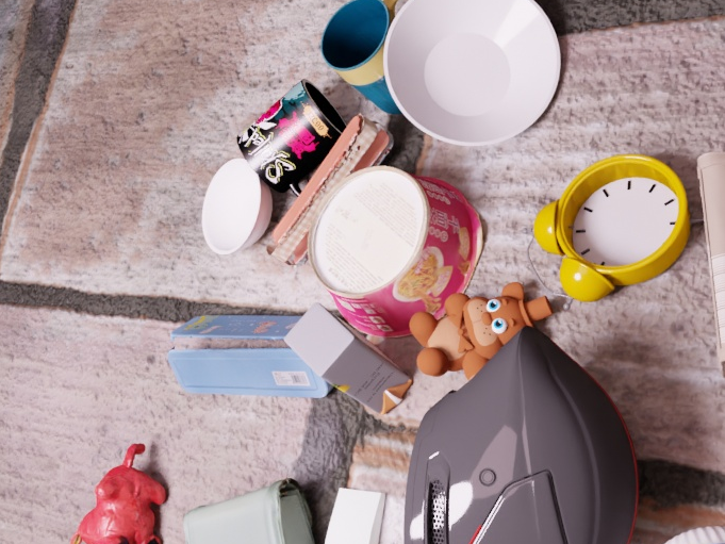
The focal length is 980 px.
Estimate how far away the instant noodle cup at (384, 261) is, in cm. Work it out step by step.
Endpoints: (307, 250), (482, 250)
True span ≈ 17.6 cm
Apparent span = 482 − 307 = 175 px
Depth = focal length × true span / apparent span = 980 × 17.6 / 175 = 98.6 cm
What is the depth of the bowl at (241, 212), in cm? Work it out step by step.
Endpoints: (235, 158), (235, 253)
True span ≈ 10.9 cm
Apparent span = 253 − 158 = 95 px
Depth = focal length × true span / apparent span = 980 × 10.9 / 95 = 112.4 cm
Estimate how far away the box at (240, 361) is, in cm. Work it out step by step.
Endpoints: (179, 385), (330, 385)
True span ≈ 16.5 cm
Apparent span = 330 − 179 = 151 px
Depth = focal length × true span / apparent span = 980 × 16.5 / 151 = 107.1 cm
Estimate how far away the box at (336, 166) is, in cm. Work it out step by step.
Endpoints: (377, 125), (280, 261)
True span ≈ 18.0 cm
Apparent span = √((377 − 280)² + (261 − 125)²) = 167 px
Depth = focal length × true span / apparent span = 980 × 18.0 / 167 = 105.6 cm
